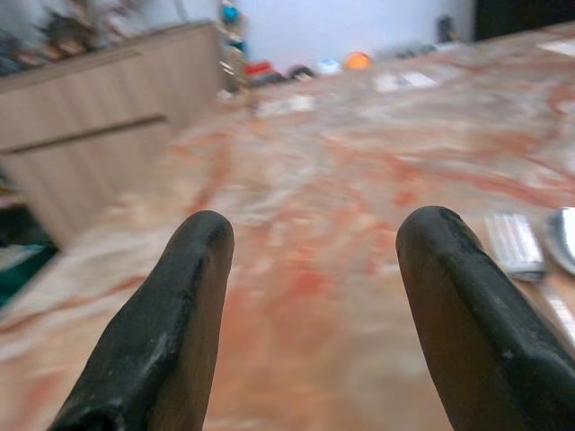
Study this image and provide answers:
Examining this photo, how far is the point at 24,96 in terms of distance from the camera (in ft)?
3.067

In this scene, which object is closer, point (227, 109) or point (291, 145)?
point (291, 145)

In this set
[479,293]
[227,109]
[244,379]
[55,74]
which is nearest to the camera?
[479,293]

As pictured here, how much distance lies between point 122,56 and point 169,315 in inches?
38.17

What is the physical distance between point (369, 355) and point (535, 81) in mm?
531

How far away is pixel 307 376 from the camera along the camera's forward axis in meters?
0.194

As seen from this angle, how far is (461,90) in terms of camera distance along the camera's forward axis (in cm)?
55.9

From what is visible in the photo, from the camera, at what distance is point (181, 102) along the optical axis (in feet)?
3.221

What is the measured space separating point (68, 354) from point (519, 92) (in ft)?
1.956

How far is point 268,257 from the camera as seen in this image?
0.291m

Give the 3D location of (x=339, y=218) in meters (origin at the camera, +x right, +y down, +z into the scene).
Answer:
(0.043, 0.003, 0.317)

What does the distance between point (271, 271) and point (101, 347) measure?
0.217m

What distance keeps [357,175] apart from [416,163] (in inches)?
2.45

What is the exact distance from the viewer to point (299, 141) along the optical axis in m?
0.506

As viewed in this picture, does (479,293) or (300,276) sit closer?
(479,293)

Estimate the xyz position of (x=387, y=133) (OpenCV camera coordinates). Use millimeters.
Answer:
(125, -105, 465)

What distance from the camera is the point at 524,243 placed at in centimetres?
24.2

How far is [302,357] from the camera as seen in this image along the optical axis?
20.5cm

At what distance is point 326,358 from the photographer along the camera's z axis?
0.201m

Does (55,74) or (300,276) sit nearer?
(300,276)

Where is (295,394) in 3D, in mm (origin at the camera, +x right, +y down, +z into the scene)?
(2, 93, 187)

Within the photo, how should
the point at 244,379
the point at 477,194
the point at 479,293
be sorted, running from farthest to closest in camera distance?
the point at 477,194, the point at 244,379, the point at 479,293

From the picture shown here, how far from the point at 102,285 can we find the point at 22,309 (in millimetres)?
68
